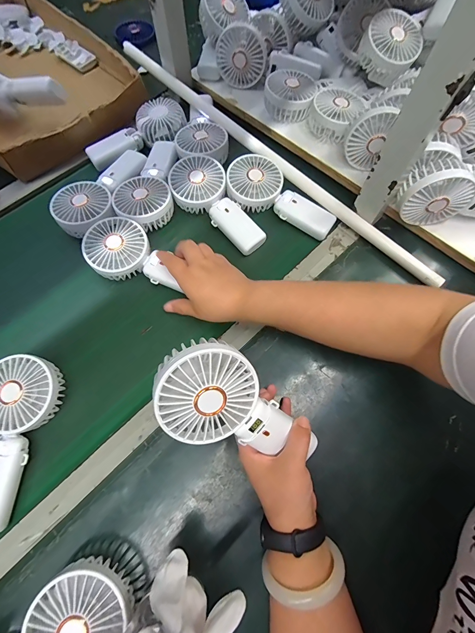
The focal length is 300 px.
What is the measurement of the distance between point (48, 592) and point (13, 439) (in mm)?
157

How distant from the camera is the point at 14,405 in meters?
0.347

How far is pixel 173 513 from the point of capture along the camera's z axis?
329 millimetres

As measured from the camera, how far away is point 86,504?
13.03 inches

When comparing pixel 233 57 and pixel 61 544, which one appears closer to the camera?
pixel 61 544

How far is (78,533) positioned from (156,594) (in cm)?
13.5

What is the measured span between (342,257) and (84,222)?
1.247 feet

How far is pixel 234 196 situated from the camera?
0.466 metres

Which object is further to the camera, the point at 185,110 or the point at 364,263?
the point at 185,110

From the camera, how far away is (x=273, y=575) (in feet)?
0.896

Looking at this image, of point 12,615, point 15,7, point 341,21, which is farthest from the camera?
point 15,7

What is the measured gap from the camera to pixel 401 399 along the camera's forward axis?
0.385 meters

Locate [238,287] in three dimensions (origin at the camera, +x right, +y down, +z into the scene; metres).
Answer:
(0.001, -0.035, 0.363)

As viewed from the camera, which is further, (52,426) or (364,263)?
(364,263)

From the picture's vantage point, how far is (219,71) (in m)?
0.545

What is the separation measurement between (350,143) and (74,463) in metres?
0.590

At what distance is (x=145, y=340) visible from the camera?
0.431 meters

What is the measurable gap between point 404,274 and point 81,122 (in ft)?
1.858

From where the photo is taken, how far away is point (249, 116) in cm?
54.1

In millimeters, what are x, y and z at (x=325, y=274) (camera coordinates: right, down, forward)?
(128, -62, 441)

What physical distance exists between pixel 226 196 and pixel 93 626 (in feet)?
1.712

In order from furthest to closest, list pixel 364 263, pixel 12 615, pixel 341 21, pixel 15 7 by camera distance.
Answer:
pixel 15 7, pixel 341 21, pixel 364 263, pixel 12 615

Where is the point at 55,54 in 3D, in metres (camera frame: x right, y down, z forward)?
(-0.374, -0.539, 0.619)
